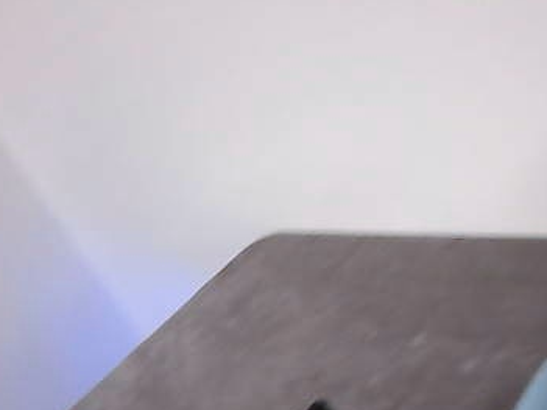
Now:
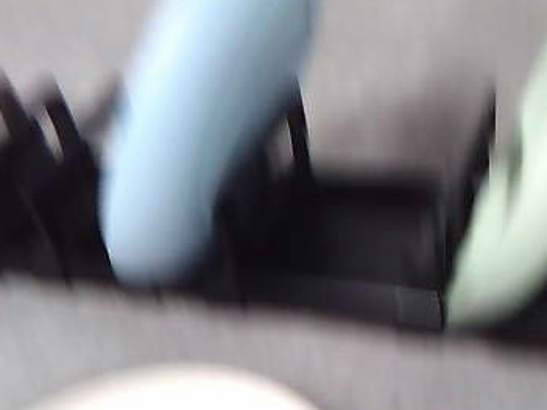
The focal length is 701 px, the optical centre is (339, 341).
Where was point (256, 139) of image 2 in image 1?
out of view
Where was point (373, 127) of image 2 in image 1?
out of view
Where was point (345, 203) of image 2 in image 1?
out of view
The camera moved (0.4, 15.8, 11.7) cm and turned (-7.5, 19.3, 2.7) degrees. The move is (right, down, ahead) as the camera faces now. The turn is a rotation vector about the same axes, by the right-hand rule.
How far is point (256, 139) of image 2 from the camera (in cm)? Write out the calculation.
Same point in image 1: out of view, so can't triangulate
Estimated depth ≈ 36.0 cm
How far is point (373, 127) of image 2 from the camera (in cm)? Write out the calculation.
Same point in image 1: out of view, so can't triangulate
Estimated depth ≈ 48.3 cm
